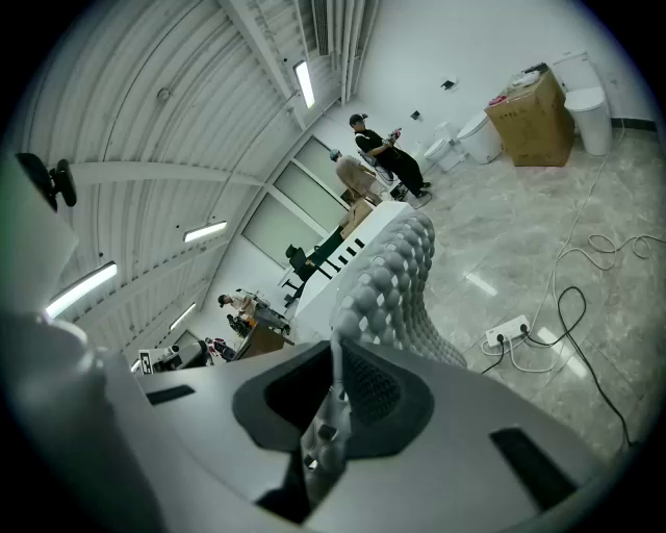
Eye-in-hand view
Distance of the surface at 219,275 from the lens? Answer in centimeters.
Somewhere near 475.2 centimeters.
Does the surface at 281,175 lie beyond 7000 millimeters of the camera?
No
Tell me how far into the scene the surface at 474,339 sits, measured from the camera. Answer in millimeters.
648 millimeters from the camera.
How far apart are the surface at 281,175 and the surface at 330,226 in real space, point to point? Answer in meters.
That's roughly 1.987 meters.
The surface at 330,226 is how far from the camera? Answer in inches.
I'd estimate 172.9 inches.
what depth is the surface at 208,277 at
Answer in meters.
4.618 meters from the camera.
